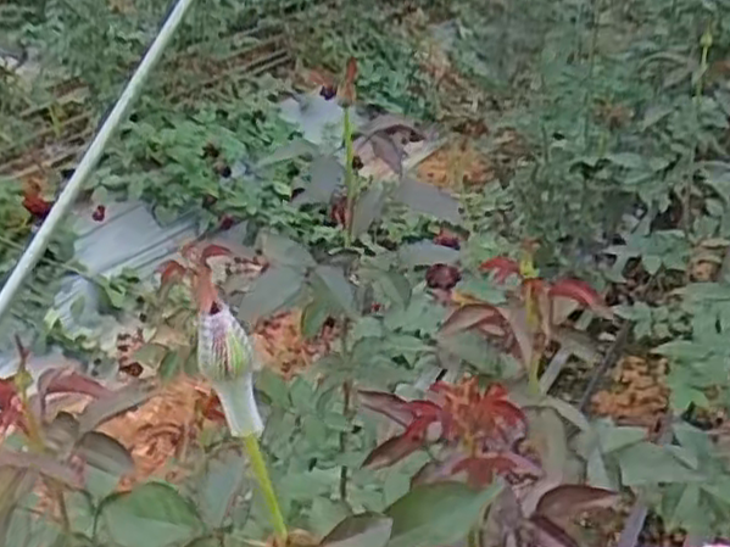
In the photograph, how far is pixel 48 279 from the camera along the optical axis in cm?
197.1

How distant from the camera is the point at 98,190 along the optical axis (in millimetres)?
2219

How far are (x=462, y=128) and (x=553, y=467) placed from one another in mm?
2014

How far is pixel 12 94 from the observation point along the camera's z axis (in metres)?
1.910

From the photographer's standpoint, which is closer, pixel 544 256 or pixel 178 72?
pixel 544 256

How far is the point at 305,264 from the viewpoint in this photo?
693 mm

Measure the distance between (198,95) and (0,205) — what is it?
93.7 cm

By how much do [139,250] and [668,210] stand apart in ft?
4.155

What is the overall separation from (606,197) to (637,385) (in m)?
0.339

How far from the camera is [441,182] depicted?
9.010 ft

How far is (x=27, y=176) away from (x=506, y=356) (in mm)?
1932

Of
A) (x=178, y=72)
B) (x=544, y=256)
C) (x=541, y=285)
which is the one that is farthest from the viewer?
(x=178, y=72)

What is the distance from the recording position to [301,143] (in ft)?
8.583

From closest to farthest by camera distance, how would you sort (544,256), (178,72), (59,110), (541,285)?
(541,285) < (544,256) < (59,110) < (178,72)

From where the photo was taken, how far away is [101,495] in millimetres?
567

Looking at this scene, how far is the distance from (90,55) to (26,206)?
640 millimetres

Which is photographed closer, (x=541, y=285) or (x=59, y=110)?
(x=541, y=285)

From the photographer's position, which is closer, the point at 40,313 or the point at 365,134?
the point at 40,313

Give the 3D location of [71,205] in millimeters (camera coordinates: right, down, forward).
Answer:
(-712, -166, 2062)

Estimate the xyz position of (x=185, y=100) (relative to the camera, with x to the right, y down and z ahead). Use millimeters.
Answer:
(-562, -543, 2659)

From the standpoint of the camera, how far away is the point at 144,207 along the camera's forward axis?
89.28 inches

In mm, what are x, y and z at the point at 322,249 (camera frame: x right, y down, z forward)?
(-114, -65, 2269)

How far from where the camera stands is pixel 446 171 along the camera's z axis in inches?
105.74
